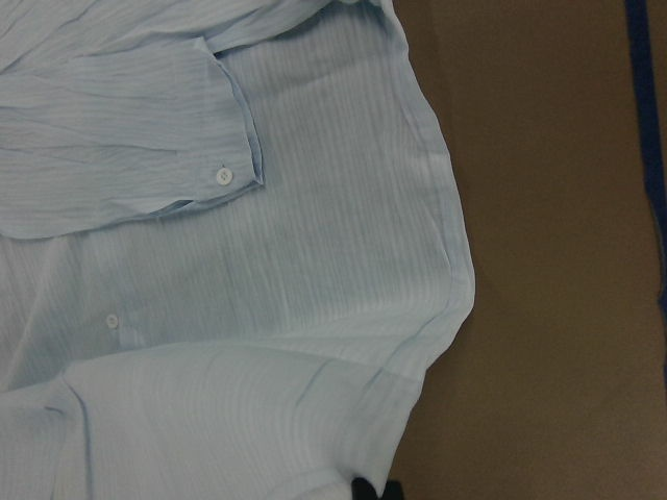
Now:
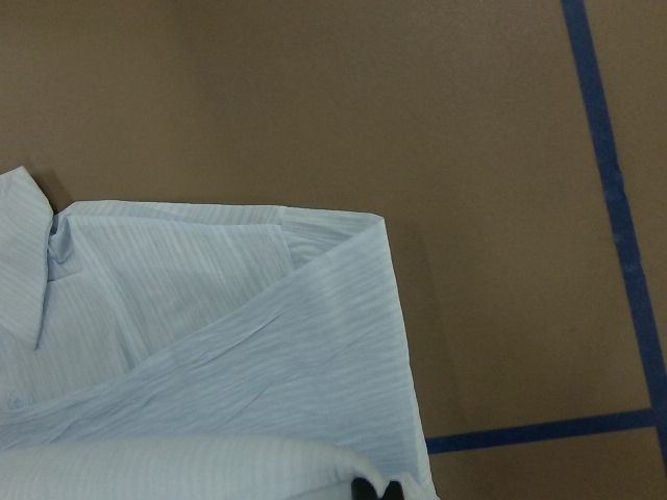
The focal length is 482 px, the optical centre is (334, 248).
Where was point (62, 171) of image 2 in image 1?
out of view
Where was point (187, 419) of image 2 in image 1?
out of view
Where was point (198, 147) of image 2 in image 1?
out of view
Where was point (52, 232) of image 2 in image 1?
out of view
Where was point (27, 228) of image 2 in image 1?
out of view
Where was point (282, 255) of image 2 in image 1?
out of view
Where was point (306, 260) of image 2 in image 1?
out of view
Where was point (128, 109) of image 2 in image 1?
out of view
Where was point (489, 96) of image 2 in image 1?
out of view
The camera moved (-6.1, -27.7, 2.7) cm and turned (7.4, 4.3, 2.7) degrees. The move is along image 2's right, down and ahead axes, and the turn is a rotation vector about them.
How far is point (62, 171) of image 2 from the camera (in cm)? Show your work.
Same point in image 1: out of view, so can't triangulate
Depth ≈ 31.6 cm
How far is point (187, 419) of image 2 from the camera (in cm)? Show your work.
Same point in image 1: out of view, so can't triangulate
Depth ≈ 30.8 cm
